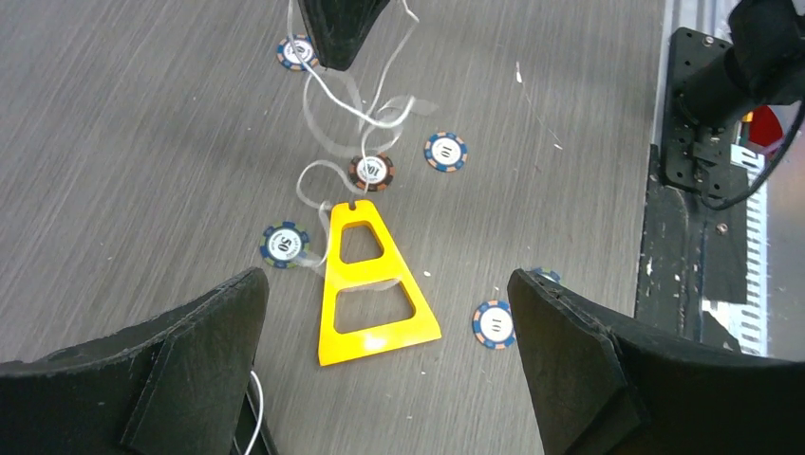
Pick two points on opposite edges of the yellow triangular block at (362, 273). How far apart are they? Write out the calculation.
Physical span: about 12.3 cm
Opposite edges: (346, 203), (381, 352)
Apparent span = sqrt((381 - 346)^2 + (352 - 203)^2) = 153 px
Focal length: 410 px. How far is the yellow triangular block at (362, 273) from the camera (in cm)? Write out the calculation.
Distance from the camera = focal length * physical span / apparent span = 410 * 12.3 / 153 = 33.0 cm
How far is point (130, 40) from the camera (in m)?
0.377
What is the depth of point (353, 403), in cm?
31.6
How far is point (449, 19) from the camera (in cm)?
43.3
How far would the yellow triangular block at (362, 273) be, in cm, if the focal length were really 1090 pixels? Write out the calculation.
Distance from the camera = focal length * physical span / apparent span = 1090 * 12.3 / 153 = 87.6 cm
